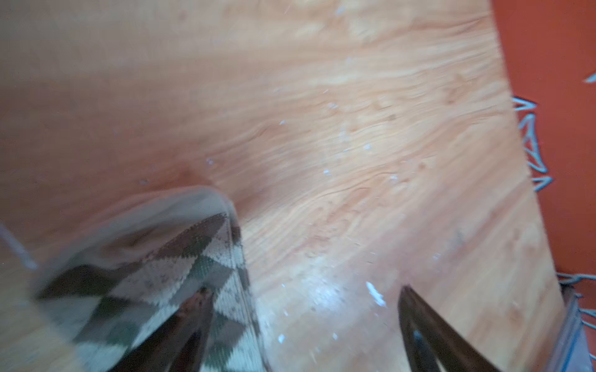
What's the distance to pixel (266, 346) from the camera position?
[1] 14.4 centimetres [2] 59.3 centimetres [3] 29.2 centimetres

1

What is the distance between the camera and pixel (67, 71)?
[1] 10.7 centimetres [2] 7.5 centimetres [3] 5.3 centimetres [4] 15.2 centimetres

1

How far does pixel (260, 261) lie from the point of view of this shot?
[1] 14.5 centimetres [2] 27.2 centimetres

1

the depth at pixel (539, 318)?
[1] 57.2 centimetres [2] 33.5 centimetres

2

How do pixel (219, 30) and pixel (89, 128) compare, which is closer to the camera?
[1] pixel (219, 30) [2] pixel (89, 128)

2

Find the distance between pixel (282, 339) and the camera.
[1] 30.4 centimetres [2] 14.9 centimetres [3] 61.9 centimetres [4] 126.1 centimetres

2

Please give distance of pixel (282, 339) from pixel (266, 346).

1.1 centimetres

